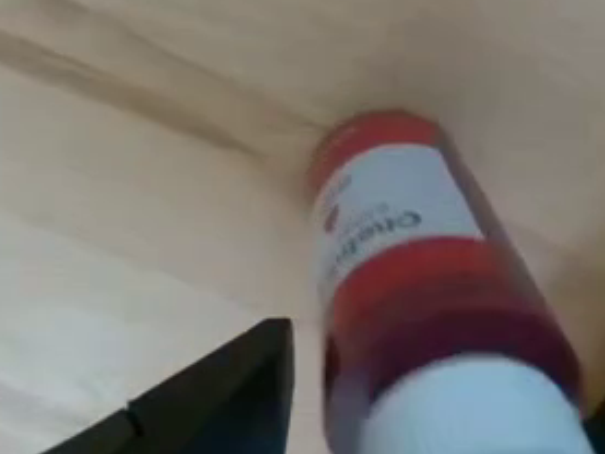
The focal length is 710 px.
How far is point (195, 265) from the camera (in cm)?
16.2
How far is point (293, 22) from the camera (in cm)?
14.0
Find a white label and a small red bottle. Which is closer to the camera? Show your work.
White label: pixel (392, 201), depth ≈ 11.4 cm
Small red bottle: pixel (455, 431), depth ≈ 7.4 cm
Compare the depths: 7.4 < 11.4
Closer to the camera: small red bottle
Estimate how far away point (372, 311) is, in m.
0.094
